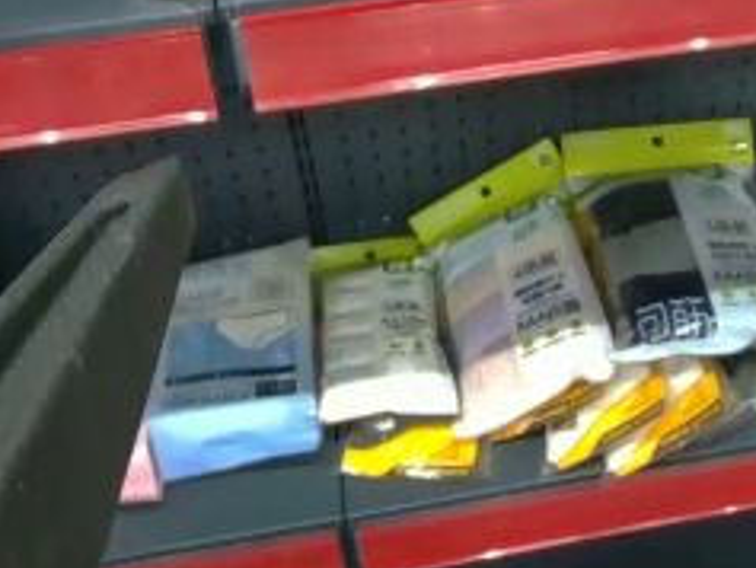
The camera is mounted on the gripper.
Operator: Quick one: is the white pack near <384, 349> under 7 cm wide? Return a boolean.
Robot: false
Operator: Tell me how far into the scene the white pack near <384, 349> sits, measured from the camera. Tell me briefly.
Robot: The white pack near <384, 349> has a depth from the camera of 79.1 cm.
